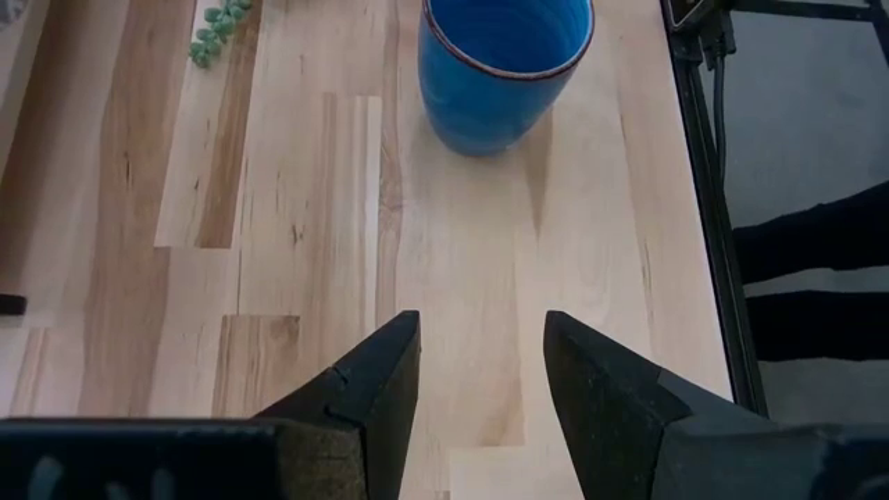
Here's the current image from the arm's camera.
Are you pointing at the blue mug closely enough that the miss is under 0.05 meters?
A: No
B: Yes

A

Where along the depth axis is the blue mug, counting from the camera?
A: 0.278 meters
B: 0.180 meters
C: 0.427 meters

A

